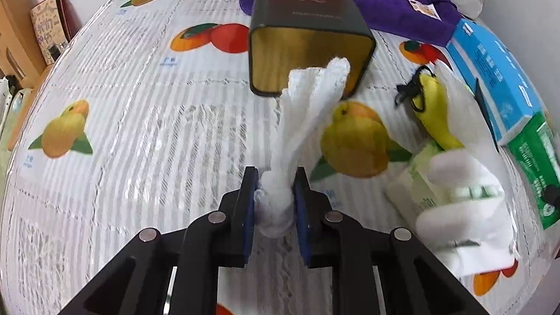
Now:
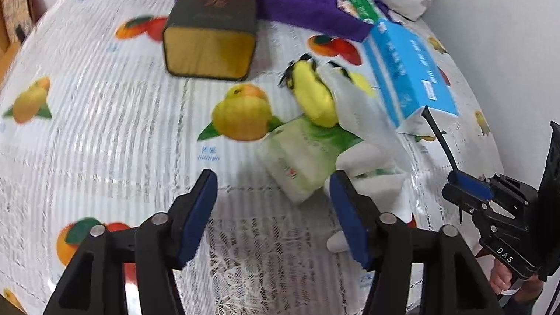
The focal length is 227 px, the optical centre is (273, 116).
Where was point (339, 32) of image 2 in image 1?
[423, 37]
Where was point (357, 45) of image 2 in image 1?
[443, 51]
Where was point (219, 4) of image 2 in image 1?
[317, 1]
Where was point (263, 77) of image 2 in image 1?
[369, 93]
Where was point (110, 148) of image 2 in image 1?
[181, 198]
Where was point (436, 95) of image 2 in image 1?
[530, 101]
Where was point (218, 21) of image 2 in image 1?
[325, 20]
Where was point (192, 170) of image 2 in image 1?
hidden
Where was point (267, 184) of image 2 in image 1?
hidden
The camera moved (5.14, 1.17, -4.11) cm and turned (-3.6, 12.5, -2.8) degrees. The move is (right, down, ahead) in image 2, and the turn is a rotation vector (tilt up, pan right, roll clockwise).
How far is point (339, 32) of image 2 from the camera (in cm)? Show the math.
Same point in image 1: (423, 37)
Lens distortion: too large to triangulate
Estimated depth ≈ 30.5 cm
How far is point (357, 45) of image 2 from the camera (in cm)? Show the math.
Same point in image 1: (443, 51)
Lens distortion: too large to triangulate
Estimated depth ≈ 31.4 cm
